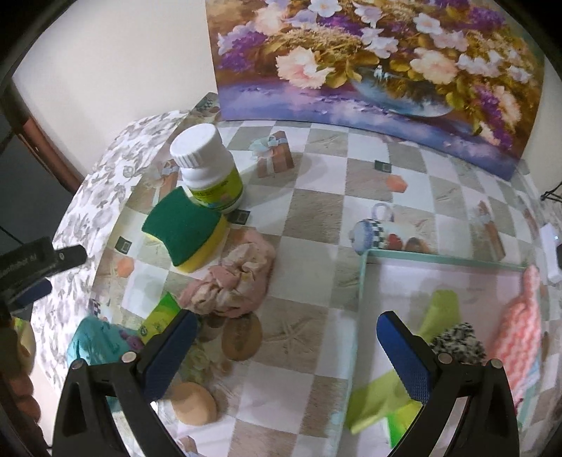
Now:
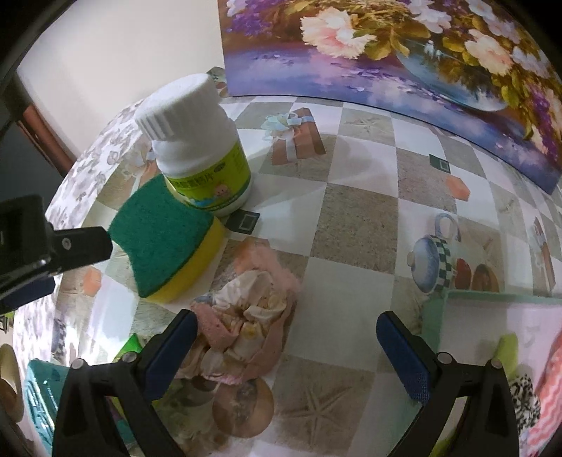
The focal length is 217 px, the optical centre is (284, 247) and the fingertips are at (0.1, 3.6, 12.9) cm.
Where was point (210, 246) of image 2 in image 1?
[219, 233]
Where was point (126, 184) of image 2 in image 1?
[148, 193]
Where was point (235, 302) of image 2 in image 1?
[236, 260]
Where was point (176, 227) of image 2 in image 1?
[195, 222]
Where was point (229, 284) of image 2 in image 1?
[232, 252]
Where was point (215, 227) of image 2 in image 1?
[222, 220]
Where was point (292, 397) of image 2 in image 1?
[273, 325]
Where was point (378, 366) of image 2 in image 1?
[330, 303]
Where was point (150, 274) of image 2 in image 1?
[180, 251]
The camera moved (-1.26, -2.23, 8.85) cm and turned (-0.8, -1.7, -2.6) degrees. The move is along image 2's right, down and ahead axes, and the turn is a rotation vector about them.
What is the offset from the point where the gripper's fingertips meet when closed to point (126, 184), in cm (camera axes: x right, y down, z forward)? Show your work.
Match in image 1: (148, 193)
Lens distortion: too large to triangulate
Depth ≈ 19.7 cm
Right of the camera ≈ -18.6 cm
Down from the camera ≈ -7.5 cm
Offset = (right, down, depth) − fingertips = (-18.6, -7.5, 19.7) − (0.1, 3.6, 12.9) = (-18.7, -11.1, 6.8) cm
Between the fingers? no
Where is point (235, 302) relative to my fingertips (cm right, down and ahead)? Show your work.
Match in image 1: (236, 260)
Lens distortion: small
With the camera's turn undone = (236, 260) rotated by (0.8, 1.7, 2.6) degrees = (242, 255)
Parallax in y = 255 − 302 = -47 px
Pixels from centre = 255 − 247 = 8 px
Depth = (focal length × move down − pixels from centre × move ahead) ÷ parallax = (217 × (-2.23) − 8 × 8.85) ÷ (-47) = (-483.91 − 70.8) ÷ (-47) = -554.71 ÷ (-47) = 11.8 cm
Right of the camera ≈ -2.8 cm
Down from the camera ≈ 3.1 cm
Offset = (right, down, depth) − fingertips = (-2.8, 3.1, 11.8) − (0.1, 3.6, 12.9) = (-2.9, -0.5, -1.1) cm
Between the fingers? maybe
